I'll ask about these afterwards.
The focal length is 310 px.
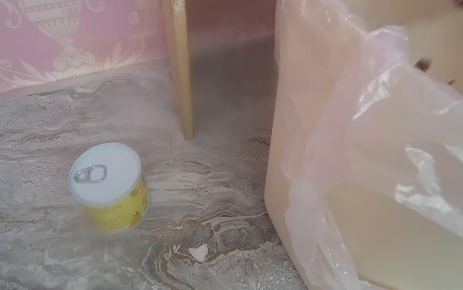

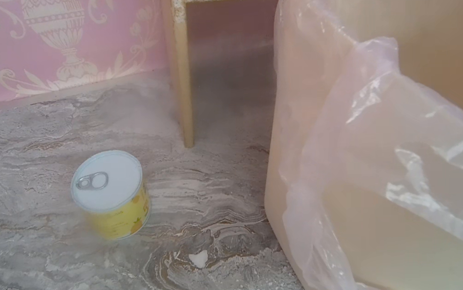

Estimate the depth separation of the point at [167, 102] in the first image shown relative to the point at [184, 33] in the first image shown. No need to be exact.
About 169mm
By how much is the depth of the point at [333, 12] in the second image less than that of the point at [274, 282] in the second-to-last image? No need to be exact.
177mm
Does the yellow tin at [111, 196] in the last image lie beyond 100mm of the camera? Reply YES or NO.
YES
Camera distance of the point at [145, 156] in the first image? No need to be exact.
About 418mm
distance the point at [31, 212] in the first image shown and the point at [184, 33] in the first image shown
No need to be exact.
About 266mm
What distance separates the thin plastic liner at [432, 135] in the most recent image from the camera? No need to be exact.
About 111mm
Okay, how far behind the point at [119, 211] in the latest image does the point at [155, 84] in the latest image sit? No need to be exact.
About 202mm
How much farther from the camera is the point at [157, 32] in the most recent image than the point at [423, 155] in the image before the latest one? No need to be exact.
417mm
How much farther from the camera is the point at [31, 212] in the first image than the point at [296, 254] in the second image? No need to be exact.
167mm
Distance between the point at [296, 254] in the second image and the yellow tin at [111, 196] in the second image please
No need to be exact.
About 210mm
